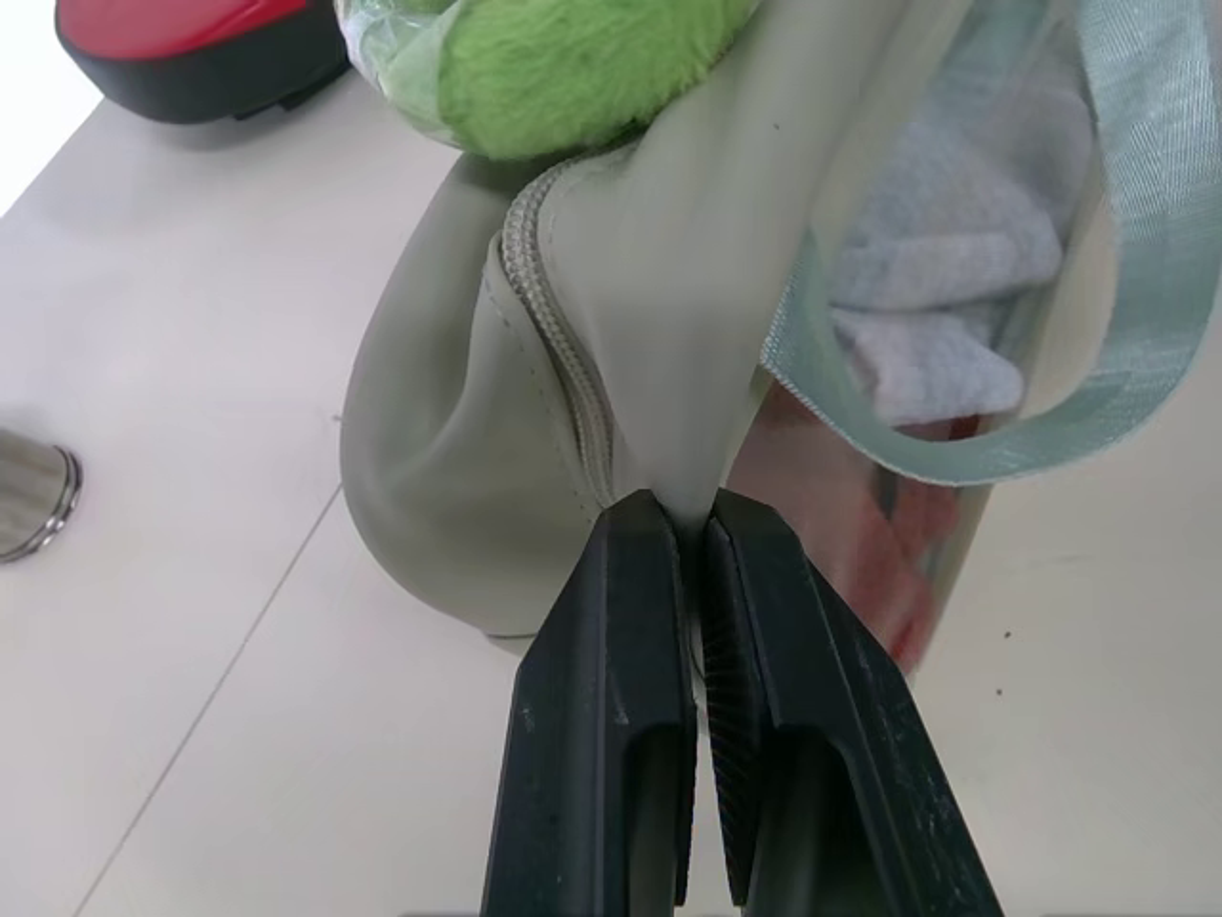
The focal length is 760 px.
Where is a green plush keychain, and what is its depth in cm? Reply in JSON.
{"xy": [499, 77], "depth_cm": 9.8}
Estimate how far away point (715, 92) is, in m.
0.10
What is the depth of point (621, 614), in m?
0.07
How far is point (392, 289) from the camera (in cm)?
11.6
